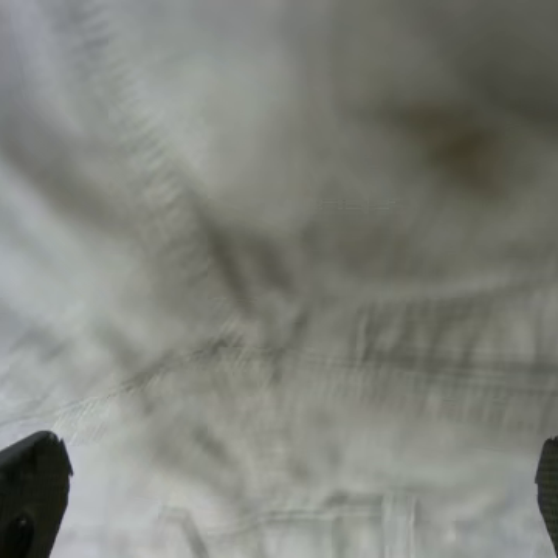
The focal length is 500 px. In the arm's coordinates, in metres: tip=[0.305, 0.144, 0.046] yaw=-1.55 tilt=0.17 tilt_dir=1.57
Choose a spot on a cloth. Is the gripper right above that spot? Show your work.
Cloth: at (323, 245)
Where the gripper would land: (335, 319)
Error right in the picture ≈ -0.004 m
Error up in the picture ≈ 0.022 m
Picture right, in the arm's axes = (cos(yaw), sin(yaw)) = (cos(-1.55), sin(-1.55)) = (0.021, -1.000)
Picture up, in the arm's axes = (-sin(yaw), cos(yaw)) = (1.000, 0.021)
Move = error right × picture right + error up × picture up = -0.004 × (0.021, -1.000) + 0.022 × (1.000, 0.021) = (0.022, 0.004) m
Goal = tip + move = (0.305, 0.144) + (0.022, 0.004) = (0.327, 0.148) m
Length of the move = √(0.022² + 0.004²) = 0.022 m
Lined up (within 0.02 m)? 0.022 ≥ 0.02, so no
